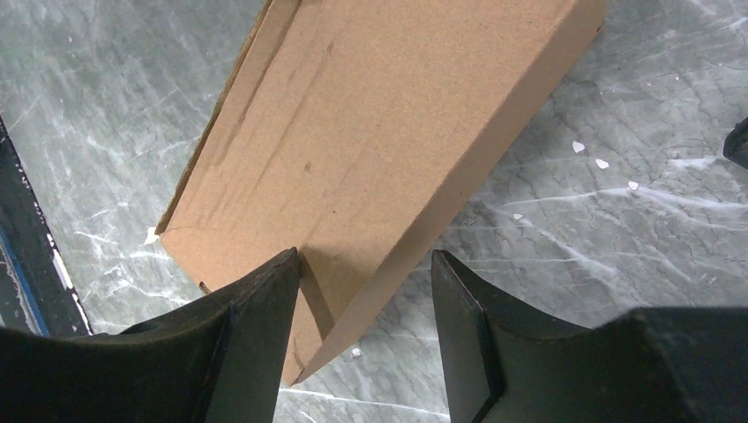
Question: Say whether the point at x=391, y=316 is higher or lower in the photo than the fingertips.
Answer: Lower

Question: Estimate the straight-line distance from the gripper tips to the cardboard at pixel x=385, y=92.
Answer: About 6.2 cm

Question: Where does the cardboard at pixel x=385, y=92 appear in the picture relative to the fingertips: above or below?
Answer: Above

